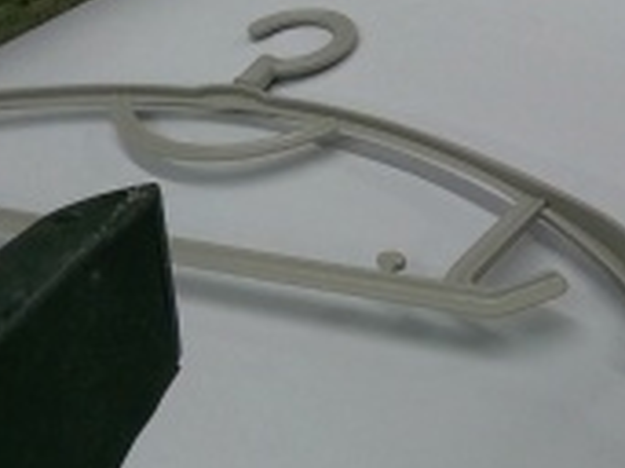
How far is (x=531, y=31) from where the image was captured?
0.376 meters

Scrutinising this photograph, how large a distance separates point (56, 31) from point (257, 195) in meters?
0.216

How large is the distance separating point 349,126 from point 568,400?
0.516 ft

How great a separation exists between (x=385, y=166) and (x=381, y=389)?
4.22 inches

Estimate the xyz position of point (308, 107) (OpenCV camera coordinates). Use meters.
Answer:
(-0.001, -0.056, 0.356)

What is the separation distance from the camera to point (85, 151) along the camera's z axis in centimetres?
38.6

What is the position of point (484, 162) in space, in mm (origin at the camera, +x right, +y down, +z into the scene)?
(66, -27, 303)

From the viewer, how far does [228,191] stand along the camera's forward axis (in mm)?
342

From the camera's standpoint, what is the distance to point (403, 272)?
28.6 centimetres

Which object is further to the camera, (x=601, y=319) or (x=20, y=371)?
(x=601, y=319)

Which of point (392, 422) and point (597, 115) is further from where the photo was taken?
point (597, 115)

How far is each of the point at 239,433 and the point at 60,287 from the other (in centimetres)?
19.0

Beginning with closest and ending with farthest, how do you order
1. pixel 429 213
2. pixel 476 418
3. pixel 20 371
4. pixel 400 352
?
pixel 20 371 → pixel 476 418 → pixel 400 352 → pixel 429 213

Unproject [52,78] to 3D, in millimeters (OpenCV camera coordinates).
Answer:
(-132, -82, 443)

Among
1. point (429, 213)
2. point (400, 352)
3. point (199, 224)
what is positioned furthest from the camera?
point (199, 224)

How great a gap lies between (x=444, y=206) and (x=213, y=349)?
9.7 cm

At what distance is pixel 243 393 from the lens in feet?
0.877

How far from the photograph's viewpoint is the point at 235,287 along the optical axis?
0.302 m

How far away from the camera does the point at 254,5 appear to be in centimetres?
45.5

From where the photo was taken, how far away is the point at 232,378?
10.75 inches

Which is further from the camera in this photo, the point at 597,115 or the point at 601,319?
the point at 597,115

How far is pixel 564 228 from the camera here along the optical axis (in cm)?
26.9

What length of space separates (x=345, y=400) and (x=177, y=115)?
18.7 cm
